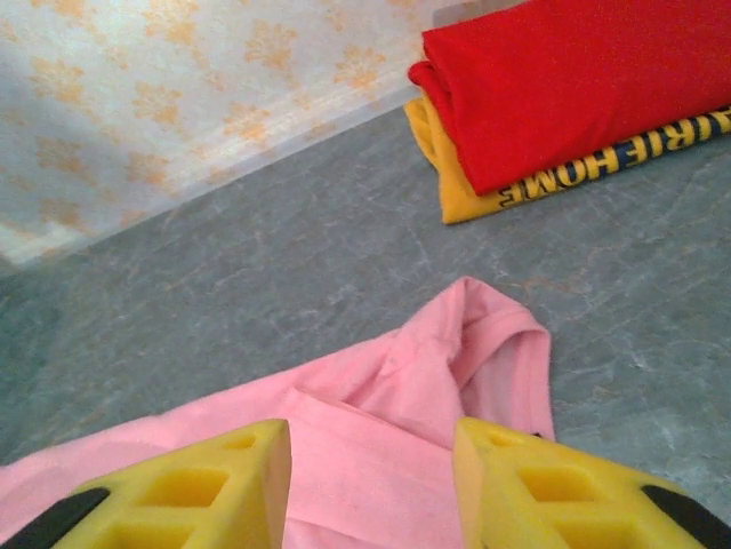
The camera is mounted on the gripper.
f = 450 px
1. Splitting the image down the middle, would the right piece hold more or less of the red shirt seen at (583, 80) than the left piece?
more
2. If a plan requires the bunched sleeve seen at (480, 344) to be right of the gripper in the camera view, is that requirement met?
yes
